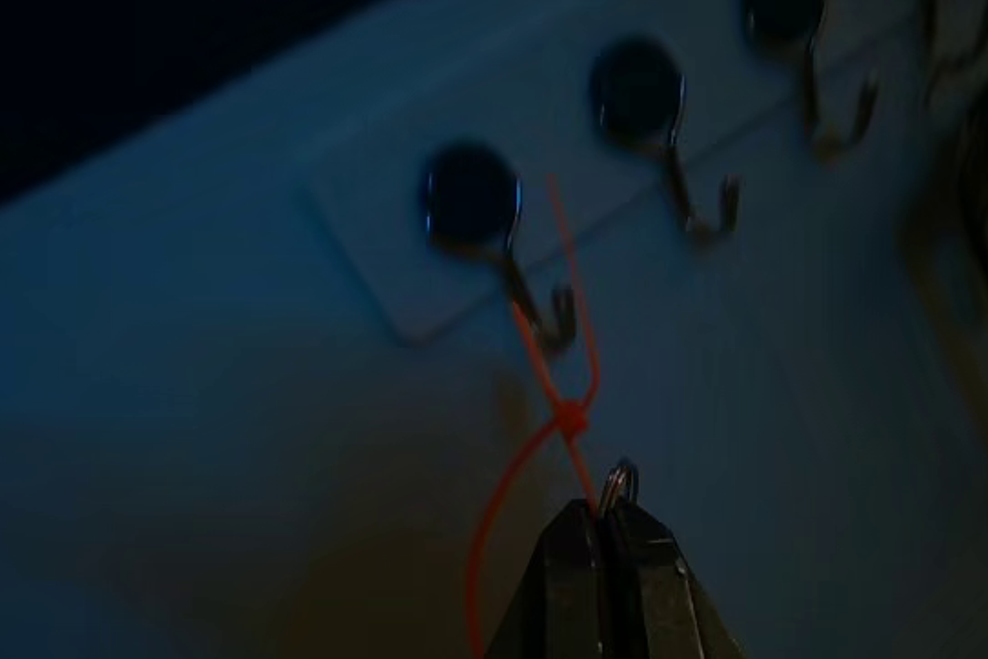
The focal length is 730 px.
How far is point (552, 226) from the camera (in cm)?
14.5
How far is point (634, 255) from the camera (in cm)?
15.3
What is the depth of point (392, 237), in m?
0.14
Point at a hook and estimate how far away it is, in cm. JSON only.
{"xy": [637, 81], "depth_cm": 14.6}
